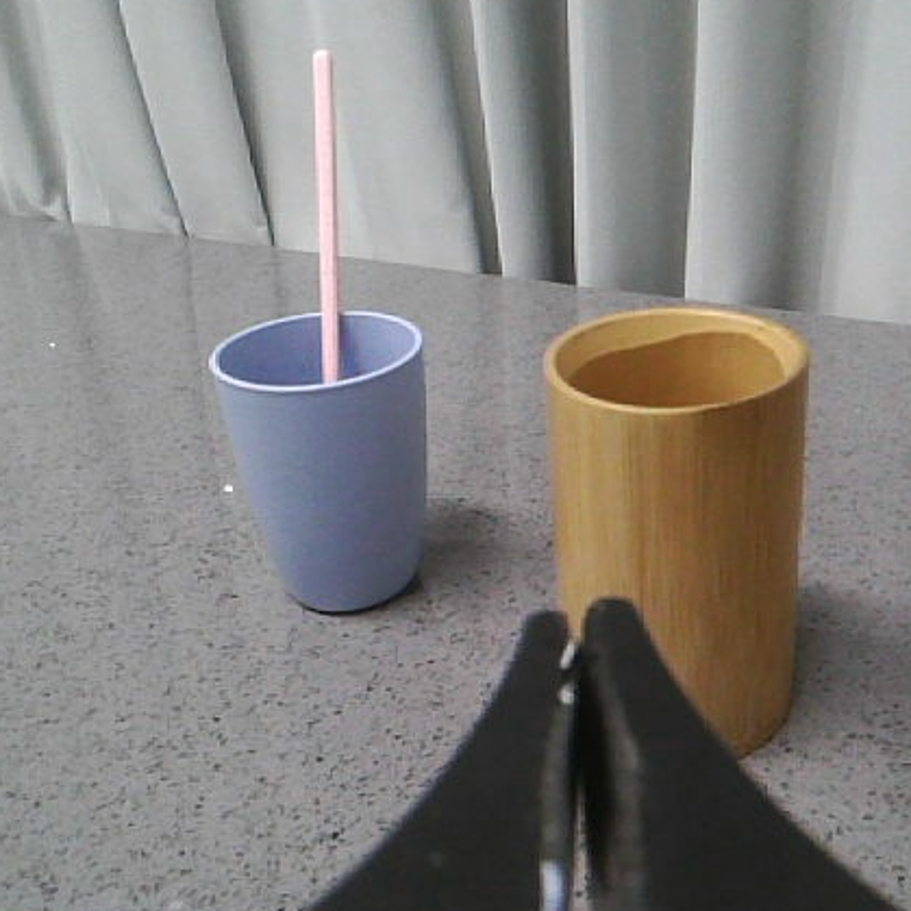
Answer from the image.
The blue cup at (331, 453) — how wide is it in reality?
6.8 centimeters
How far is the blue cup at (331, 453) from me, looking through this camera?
38.4 centimeters
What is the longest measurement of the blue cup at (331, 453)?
12.1 centimeters
